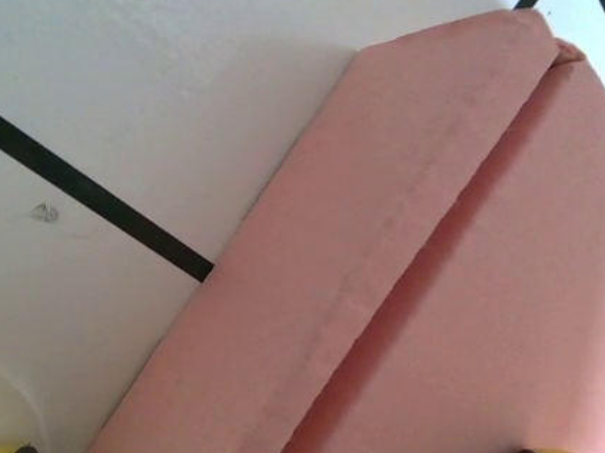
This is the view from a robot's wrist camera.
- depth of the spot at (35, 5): 7.7cm.
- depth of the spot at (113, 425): 9.3cm.
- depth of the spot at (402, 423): 7.7cm.
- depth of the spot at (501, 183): 7.7cm.
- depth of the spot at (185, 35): 8.8cm.
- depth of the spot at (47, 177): 8.3cm.
